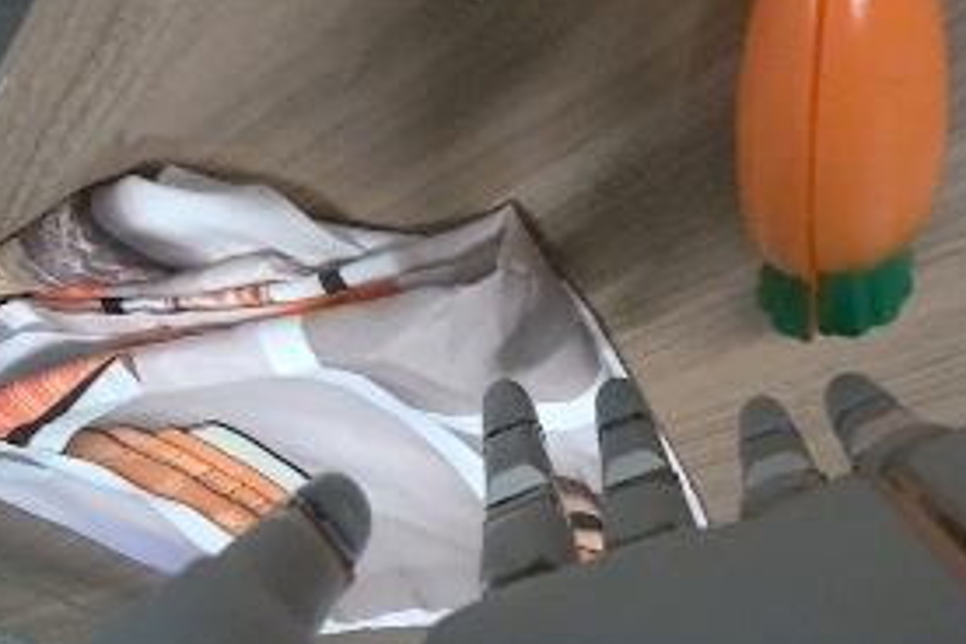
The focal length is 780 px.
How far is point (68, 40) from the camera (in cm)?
19.7
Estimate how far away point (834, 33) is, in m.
0.129
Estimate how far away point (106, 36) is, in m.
0.194
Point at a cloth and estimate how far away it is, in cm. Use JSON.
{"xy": [215, 344], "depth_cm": 25.1}
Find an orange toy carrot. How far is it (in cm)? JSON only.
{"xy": [845, 89], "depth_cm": 13.3}
